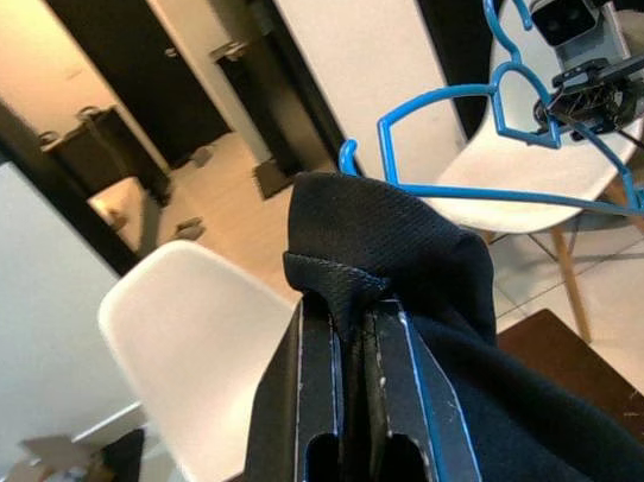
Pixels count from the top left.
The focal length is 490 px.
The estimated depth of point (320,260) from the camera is 9.4 cm.
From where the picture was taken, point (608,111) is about 38.9 cm away.
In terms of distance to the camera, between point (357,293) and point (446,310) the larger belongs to point (446,310).
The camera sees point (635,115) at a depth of 39.9 cm.
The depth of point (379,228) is 9.4 cm.
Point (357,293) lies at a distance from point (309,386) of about 2.0 cm.
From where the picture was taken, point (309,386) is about 7.5 cm away.
